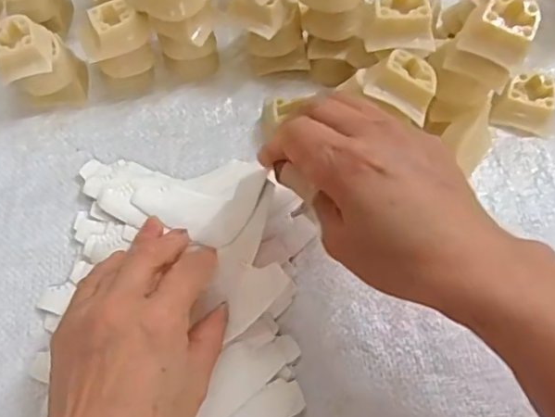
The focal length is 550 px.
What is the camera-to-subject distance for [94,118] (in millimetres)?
368

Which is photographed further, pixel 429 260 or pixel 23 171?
pixel 23 171

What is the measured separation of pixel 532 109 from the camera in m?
0.407

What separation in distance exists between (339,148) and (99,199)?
0.527 ft

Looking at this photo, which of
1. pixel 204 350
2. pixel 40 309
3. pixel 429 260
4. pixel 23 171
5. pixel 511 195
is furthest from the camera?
pixel 511 195

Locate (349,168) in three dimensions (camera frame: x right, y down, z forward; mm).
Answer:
(28, -16, 242)

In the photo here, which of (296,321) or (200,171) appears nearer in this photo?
(296,321)

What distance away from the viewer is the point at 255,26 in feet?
1.236

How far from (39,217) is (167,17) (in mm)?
153

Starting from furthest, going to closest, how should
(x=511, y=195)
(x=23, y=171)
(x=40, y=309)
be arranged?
(x=511, y=195) → (x=23, y=171) → (x=40, y=309)

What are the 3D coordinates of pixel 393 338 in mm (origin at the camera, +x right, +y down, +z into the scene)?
(64, 75, 326)

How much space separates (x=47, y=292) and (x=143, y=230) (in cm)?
6.7

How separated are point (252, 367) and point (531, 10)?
0.257 meters

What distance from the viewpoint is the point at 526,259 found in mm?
250

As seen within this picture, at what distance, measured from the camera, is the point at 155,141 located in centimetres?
36.9

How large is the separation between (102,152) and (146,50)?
0.254 feet

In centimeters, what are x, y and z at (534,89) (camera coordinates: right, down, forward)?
(17.0, -7.9, 41.9)

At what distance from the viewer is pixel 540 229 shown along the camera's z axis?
0.376 metres

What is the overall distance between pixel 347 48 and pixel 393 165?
0.170 m

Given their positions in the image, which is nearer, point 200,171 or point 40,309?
point 40,309

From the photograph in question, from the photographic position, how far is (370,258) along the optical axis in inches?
9.97

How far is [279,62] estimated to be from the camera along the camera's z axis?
403 millimetres

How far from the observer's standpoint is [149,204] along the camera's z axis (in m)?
0.332
